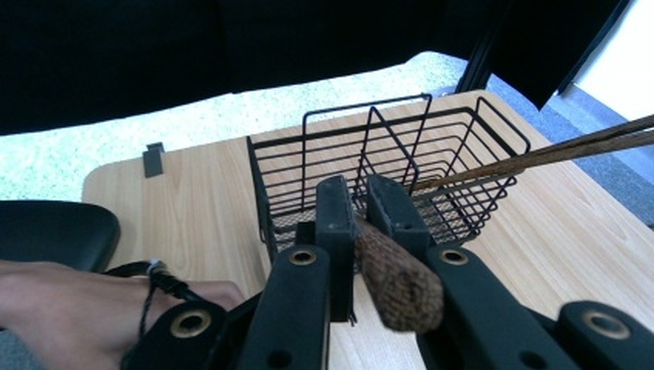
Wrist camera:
Query: Checking: how far is the basket at pixel column 386, row 162 from my camera right now? (Unit: cm)
Result: 41.7 centimeters
Query: Report the point-to-point distance between point column 205, row 184 and point column 272, row 19. (Unit: cm)
Result: 85.0 centimeters
Query: Which is further into the scene, point column 20, row 232 or the brown wooden utensil handle at pixel column 395, row 281?
Result: Point column 20, row 232
